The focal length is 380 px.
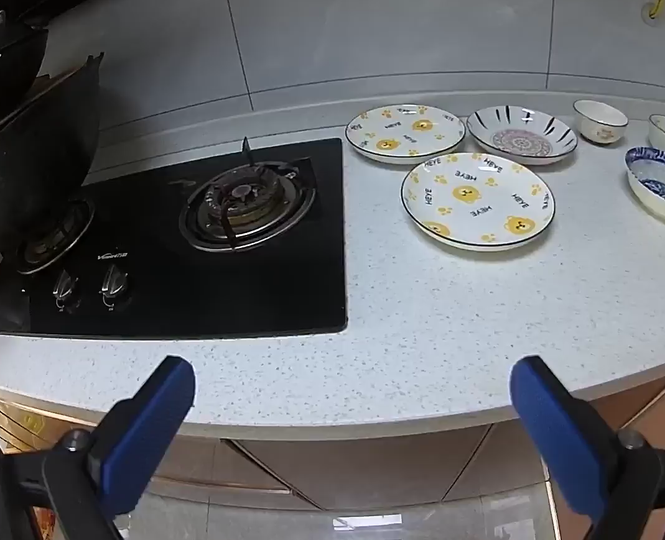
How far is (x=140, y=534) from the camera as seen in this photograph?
895 mm

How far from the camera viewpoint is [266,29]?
0.576 m

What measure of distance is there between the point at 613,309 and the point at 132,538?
4.532ft

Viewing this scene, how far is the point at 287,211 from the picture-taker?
517mm

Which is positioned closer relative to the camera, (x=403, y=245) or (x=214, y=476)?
(x=403, y=245)

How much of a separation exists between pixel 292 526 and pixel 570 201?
3.433 feet

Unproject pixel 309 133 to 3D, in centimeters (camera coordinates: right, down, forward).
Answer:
(-4.6, -25.8, 69.4)

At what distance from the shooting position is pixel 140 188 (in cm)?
65.2

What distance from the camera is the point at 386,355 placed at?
0.356 m

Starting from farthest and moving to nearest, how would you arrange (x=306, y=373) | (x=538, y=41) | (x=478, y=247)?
1. (x=538, y=41)
2. (x=478, y=247)
3. (x=306, y=373)

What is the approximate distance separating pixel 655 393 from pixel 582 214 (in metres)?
0.280

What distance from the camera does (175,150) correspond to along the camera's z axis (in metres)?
0.734

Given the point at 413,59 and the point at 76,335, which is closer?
the point at 76,335

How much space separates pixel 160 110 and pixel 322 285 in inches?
21.82

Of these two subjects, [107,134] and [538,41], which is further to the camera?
[107,134]

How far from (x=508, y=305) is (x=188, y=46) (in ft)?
2.236

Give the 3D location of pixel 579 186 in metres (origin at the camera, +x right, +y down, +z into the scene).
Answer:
(0.378, -0.124, 0.487)

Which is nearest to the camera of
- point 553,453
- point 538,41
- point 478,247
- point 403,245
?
point 553,453

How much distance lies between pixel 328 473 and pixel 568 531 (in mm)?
723

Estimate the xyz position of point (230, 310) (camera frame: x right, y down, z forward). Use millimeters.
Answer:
(-115, 46, 418)

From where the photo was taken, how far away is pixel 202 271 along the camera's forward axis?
46.7cm

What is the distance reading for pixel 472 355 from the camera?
13.40 inches

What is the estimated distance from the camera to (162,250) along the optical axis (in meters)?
0.511
